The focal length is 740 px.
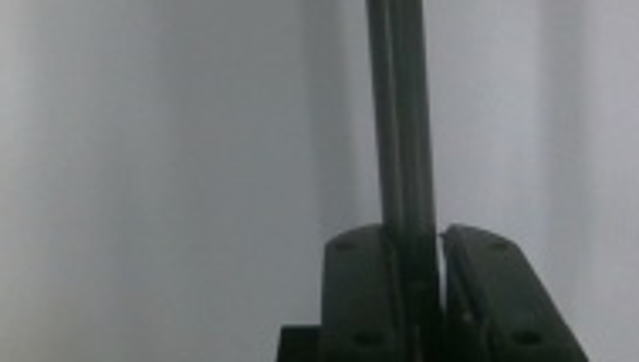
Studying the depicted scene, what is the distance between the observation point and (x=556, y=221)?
0.146m

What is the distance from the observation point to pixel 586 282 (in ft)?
0.475

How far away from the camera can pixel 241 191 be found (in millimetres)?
154

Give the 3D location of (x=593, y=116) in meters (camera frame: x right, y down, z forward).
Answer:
(0.055, -0.013, 0.146)

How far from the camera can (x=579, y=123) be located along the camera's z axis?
5.76 inches

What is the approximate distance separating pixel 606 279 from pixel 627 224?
0.038 feet

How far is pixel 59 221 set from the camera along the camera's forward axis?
0.159 metres

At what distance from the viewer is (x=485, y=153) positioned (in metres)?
0.149

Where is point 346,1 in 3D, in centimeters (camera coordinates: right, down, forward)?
(0.6, -3.6, 15.3)

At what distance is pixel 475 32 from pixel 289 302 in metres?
0.067

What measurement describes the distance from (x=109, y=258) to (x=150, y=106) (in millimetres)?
33

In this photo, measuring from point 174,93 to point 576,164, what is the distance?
0.084 metres

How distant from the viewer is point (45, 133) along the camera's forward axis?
160 millimetres

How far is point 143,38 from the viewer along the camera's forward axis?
0.158 meters

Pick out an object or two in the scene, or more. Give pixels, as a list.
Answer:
- rod (397, 42)
